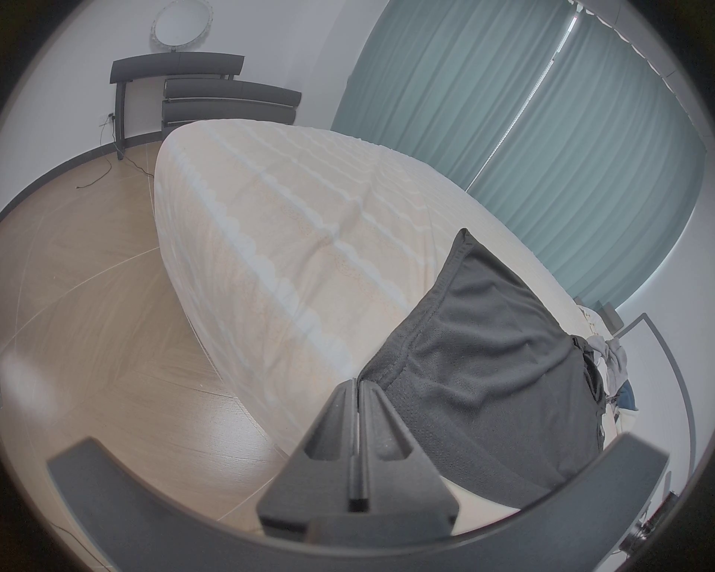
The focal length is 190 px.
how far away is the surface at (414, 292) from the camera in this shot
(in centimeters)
17.5 cm
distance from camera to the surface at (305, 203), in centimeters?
19.2 cm
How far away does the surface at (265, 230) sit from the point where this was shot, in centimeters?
14.9 cm
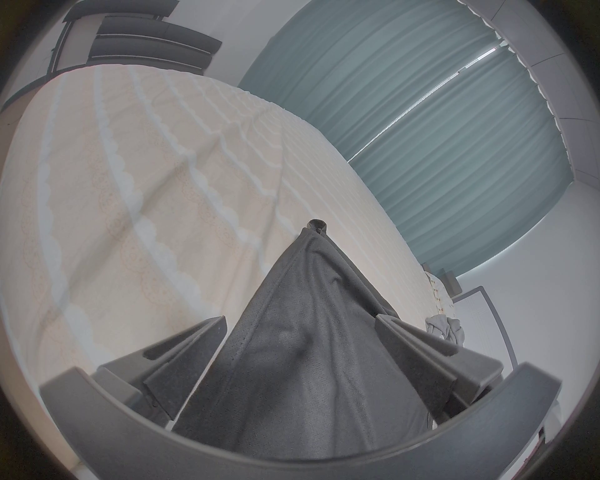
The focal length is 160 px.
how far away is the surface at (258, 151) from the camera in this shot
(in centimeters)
26.8 cm
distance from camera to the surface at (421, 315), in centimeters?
48.8 cm
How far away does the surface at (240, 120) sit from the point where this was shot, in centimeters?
28.7 cm
